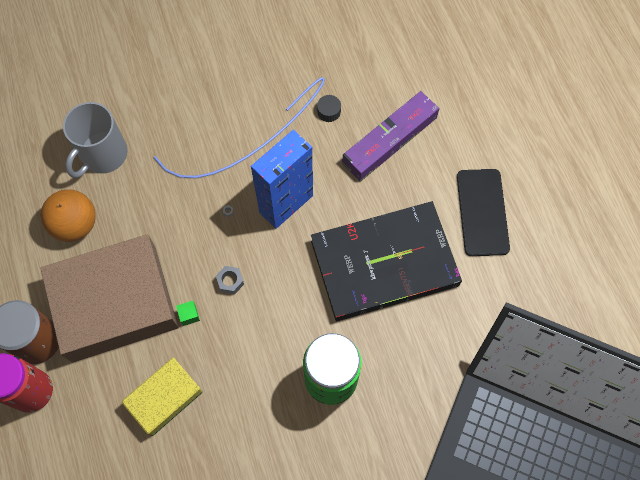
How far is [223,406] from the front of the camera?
1240 millimetres

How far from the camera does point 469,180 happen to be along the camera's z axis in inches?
53.49

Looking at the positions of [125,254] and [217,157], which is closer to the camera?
[125,254]

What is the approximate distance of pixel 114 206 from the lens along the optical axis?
4.434 ft

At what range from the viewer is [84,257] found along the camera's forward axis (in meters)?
1.255

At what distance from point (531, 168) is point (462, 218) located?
0.508ft

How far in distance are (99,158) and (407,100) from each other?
1.743 ft

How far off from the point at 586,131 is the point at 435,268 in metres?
0.378

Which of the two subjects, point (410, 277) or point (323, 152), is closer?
point (410, 277)

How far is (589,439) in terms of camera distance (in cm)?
121.1

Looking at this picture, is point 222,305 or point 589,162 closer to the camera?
point 222,305

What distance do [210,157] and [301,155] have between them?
258 millimetres

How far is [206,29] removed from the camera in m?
1.468

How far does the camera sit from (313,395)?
47.80 inches

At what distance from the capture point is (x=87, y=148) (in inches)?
50.49

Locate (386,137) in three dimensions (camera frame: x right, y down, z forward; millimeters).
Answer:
(111, -170, 1354)

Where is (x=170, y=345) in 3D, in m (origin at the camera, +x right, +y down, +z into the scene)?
(-0.234, 0.165, 1.272)
